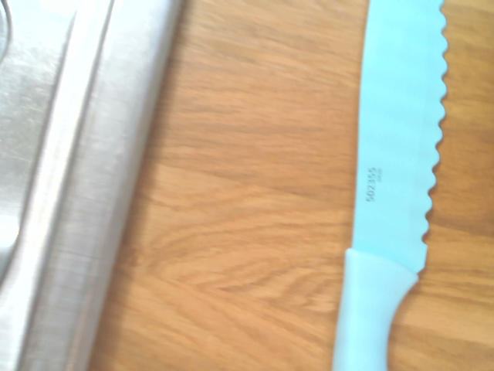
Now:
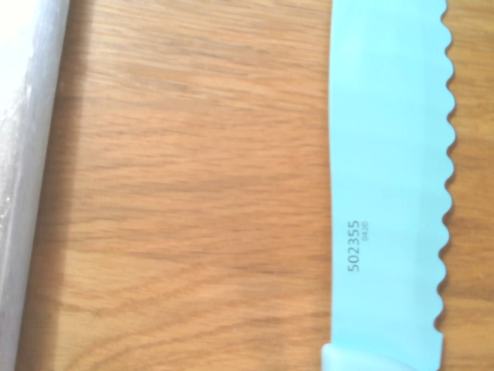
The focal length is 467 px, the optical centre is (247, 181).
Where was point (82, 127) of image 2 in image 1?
[179, 81]
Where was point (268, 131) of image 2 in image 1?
[306, 97]
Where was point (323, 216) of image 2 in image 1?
[336, 160]
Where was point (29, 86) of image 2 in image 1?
[152, 49]
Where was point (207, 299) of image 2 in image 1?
[251, 207]
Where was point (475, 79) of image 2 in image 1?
[455, 76]
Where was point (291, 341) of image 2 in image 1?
[304, 241]
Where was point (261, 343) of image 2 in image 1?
[284, 240]
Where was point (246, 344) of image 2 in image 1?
[274, 240]
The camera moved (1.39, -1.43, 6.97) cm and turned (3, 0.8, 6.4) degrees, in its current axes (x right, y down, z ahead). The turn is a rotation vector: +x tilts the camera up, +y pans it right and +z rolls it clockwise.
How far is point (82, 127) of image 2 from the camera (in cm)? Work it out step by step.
Same point in image 1: (179, 81)
Lens distortion: small
Without the rotation = (179, 81) rotated by (-3, -0.8, -6.4) degrees = (164, 115)
Disparity in x = 164 - 82 = 82 px
Pixels from centre = 164 - 247 = -83 px
Depth = (focal length * move right - pixels from centre * move ahead) / disparity = (467 * 1.39 - (-83) * 6.97) / 82 = (649.13 - (-578.51)) / 82 = 1227.64 / 82 = 15.0 cm
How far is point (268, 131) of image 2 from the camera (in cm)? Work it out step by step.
Same point in image 1: (306, 97)
Lens distortion: small
Without the rotation = (306, 97) rotated by (-3, -0.8, -6.4) degrees = (291, 116)
Disparity in x = 291 - 268 = 23 px
Pixels from centre = 291 - 247 = 44 px
Depth = (focal length * move right - pixels from centre * move ahead) / disparity = (467 * 1.39 - 44 * 6.97) / 23 = (649.13 - 306.68) / 23 = 342.45 / 23 = 14.9 cm
